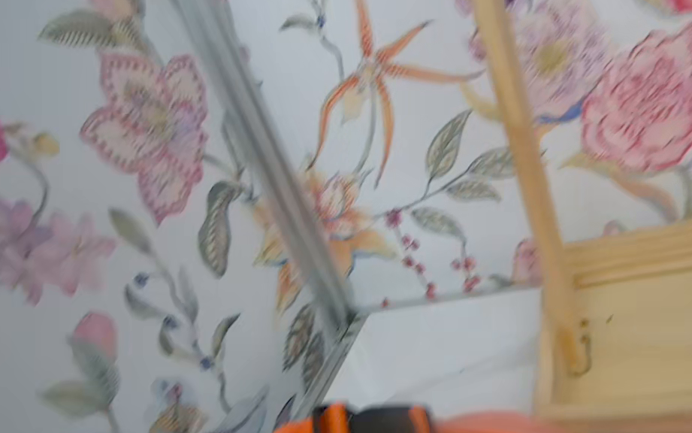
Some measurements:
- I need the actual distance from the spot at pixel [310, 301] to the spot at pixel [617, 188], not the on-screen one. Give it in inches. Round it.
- roughly 16 inches
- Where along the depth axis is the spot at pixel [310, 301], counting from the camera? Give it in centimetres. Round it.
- Looks like 70 centimetres.
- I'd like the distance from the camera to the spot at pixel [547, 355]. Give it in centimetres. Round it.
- I'd say 37 centimetres.
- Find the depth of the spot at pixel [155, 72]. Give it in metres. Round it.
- That's 0.56 metres.
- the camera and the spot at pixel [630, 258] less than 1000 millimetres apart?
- yes
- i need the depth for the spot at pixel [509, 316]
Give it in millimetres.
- Estimated at 527 millimetres.
